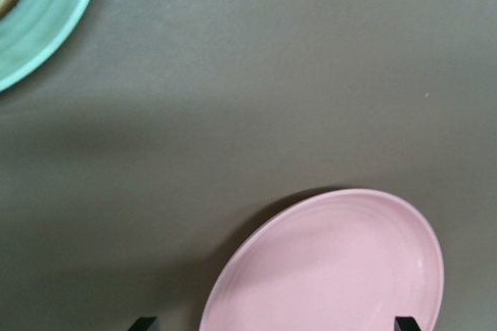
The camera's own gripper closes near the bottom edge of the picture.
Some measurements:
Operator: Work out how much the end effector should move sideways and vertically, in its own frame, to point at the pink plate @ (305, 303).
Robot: right by 1.2 centimetres, down by 4.5 centimetres
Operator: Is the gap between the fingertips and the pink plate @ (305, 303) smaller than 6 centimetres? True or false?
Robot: false
